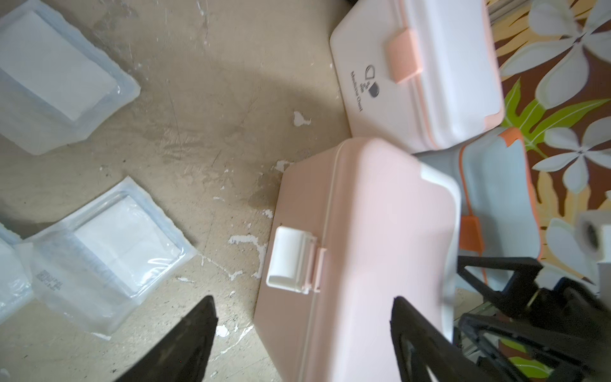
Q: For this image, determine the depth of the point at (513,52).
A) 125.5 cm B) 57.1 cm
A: B)
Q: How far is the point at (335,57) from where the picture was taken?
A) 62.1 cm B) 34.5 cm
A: B)
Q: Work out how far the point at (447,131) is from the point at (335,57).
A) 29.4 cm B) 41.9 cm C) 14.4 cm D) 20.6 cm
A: D)
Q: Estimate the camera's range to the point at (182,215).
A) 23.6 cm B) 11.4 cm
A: A)
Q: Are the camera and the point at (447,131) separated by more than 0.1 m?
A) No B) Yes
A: B)
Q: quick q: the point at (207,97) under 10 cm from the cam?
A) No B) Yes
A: A)
